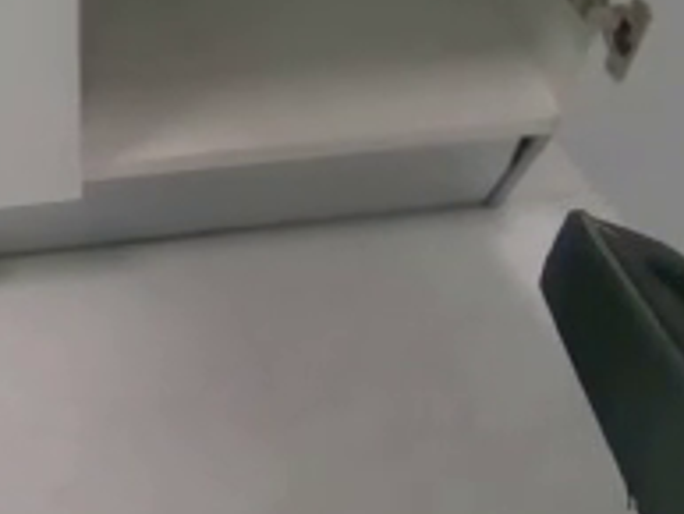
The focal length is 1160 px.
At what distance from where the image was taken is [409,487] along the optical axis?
0.859m

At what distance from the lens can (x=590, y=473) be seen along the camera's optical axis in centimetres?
89.7

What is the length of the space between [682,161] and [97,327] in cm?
42.9

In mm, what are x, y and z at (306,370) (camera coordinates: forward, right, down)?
(909, -31, 87)

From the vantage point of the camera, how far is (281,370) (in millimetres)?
904

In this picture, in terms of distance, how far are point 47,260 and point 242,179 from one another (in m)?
0.173

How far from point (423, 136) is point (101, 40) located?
26.9cm

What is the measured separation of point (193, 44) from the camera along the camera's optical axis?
952 mm

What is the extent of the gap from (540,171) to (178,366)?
14.86 inches

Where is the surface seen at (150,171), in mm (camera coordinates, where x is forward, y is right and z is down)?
(867, -146, -66)

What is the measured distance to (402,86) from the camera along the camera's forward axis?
96.0 cm

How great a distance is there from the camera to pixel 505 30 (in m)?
1.001

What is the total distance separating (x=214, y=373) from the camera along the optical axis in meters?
0.891

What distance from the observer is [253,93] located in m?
0.926

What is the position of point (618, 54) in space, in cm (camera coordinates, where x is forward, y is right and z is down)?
(87.4, 18.2, -14.0)

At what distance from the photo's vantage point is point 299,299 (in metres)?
0.956

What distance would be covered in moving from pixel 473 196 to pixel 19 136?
424 millimetres

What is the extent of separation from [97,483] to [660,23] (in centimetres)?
48.9
